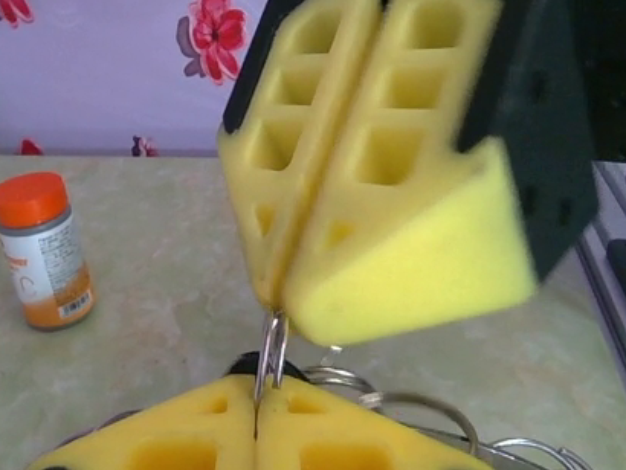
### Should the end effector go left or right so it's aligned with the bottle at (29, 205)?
Hmm, left.

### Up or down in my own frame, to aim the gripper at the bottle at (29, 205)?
Move down.

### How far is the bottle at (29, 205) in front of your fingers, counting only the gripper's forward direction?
Roughly 27 cm ahead of the tips.

